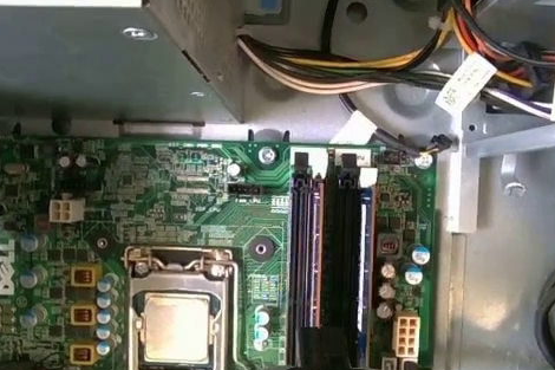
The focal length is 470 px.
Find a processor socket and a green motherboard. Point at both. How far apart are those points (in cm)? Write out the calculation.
Processor socket: at (181, 285), depth ≈ 21.5 cm
Green motherboard: at (78, 254), depth ≈ 21.9 cm
Gap across the image ≈ 5.1 cm
Depth gap = 21.9 - 21.5 = 0.4 cm
Total distance = sqrt(gap across the image^2 + depth gap^2) = sqrt(5.1^2 + 0.4^2) = 5.1 cm
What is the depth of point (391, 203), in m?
0.217
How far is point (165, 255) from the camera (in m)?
0.218
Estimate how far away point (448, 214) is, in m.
0.226
